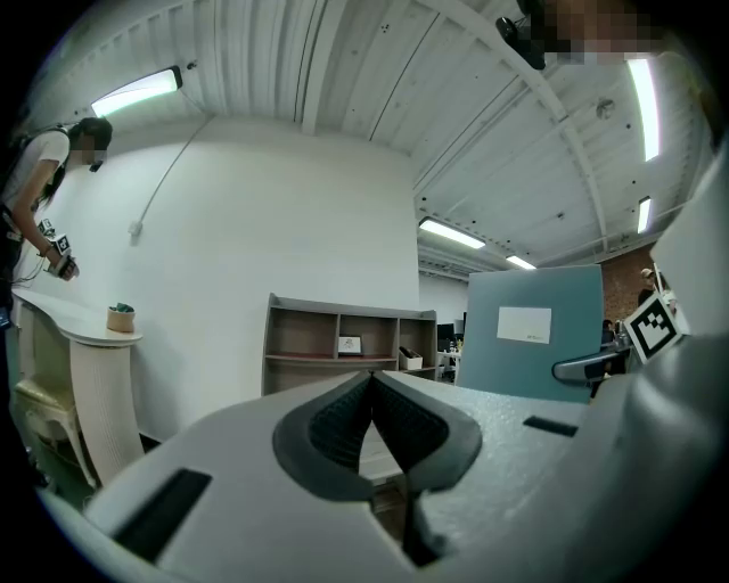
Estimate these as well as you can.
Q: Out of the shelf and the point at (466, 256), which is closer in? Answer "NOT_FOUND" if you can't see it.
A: The shelf.
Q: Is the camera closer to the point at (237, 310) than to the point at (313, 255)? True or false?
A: True.
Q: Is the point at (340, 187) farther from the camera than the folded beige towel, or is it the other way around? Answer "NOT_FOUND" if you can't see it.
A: NOT_FOUND
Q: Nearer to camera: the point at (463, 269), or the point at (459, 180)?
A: The point at (459, 180).
